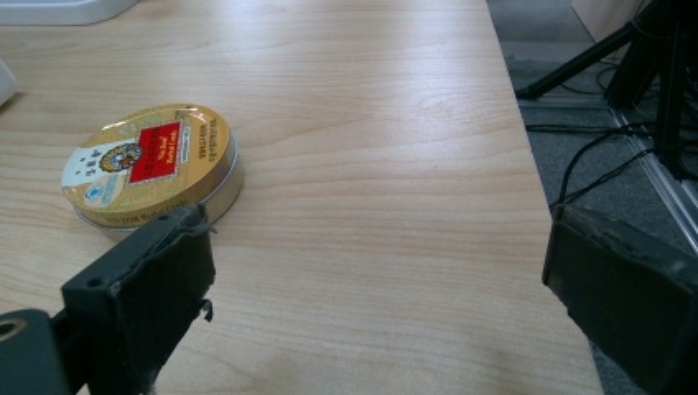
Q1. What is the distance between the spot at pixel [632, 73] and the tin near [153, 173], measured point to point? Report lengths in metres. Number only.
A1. 1.329

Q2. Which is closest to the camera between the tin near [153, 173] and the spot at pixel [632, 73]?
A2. tin near [153, 173]

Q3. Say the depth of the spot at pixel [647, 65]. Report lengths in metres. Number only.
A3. 1.010

